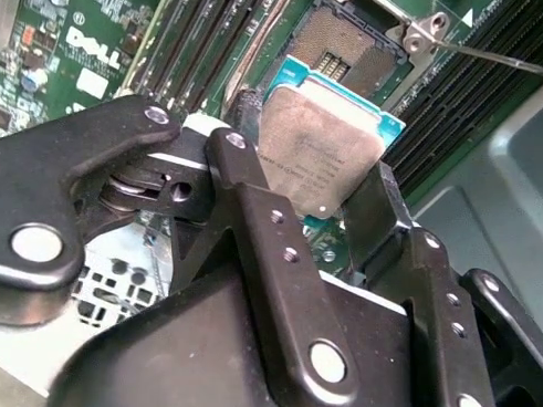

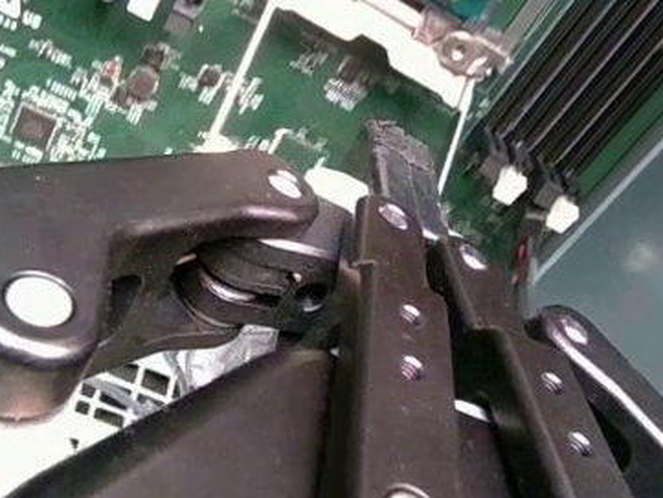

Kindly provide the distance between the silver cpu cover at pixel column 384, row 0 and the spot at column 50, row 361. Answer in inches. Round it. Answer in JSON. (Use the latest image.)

{"value_in": 6}

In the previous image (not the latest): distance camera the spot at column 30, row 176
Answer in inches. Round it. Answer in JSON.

{"value_in": 3}

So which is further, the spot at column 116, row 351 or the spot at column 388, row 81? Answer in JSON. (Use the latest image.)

{"value": "spot at column 388, row 81"}

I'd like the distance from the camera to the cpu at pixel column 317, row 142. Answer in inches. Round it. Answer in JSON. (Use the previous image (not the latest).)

{"value_in": 6}

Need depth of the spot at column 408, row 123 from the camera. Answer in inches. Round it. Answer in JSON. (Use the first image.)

{"value_in": 9}

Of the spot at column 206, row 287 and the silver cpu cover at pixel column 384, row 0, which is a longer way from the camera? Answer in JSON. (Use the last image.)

{"value": "silver cpu cover at pixel column 384, row 0"}

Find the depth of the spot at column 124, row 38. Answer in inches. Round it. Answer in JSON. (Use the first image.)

{"value_in": 8}

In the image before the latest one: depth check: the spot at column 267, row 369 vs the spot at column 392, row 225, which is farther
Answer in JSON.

{"value": "spot at column 392, row 225"}

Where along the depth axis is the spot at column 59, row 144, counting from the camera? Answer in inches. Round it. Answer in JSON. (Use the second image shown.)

{"value_in": 9}

